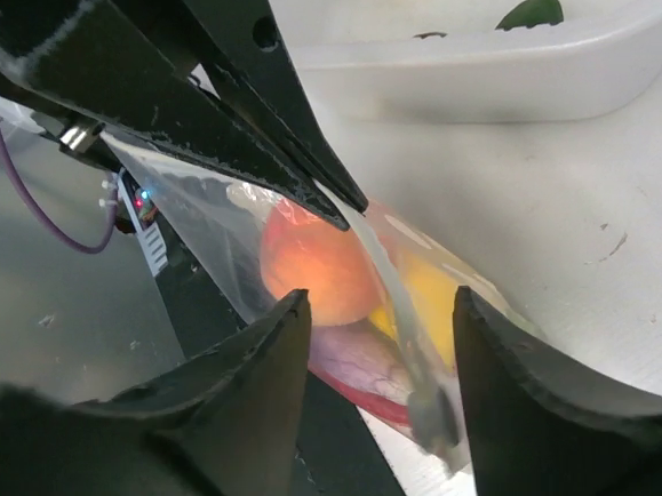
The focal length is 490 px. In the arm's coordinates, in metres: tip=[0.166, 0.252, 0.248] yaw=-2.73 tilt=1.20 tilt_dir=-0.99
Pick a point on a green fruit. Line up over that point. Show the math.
Green fruit: pixel (537, 12)
Spot straight below the gripper: (506, 340)
Error right in the picture ≈ 0.047 m
Error up in the picture ≈ 0.234 m
Picture right, in the arm's axes = (cos(yaw), sin(yaw)) = (cos(-2.73), sin(-2.73)) = (-0.916, -0.400)
Picture up, in the arm's axes = (-sin(yaw), cos(yaw)) = (0.400, -0.916)
Move = error right * picture right + error up * picture up = 0.047 * (-0.916, -0.400) + 0.234 * (0.400, -0.916) = (0.051, -0.233) m
Goal = tip + move = (0.166, 0.252) + (0.051, -0.233) = (0.217, 0.019) m
Distance to move = sqrt(0.051^2 + (-0.233)^2) = 0.239 m
Lined up to begin with (within 0.02 m)? 0.239 >= 0.02, so no
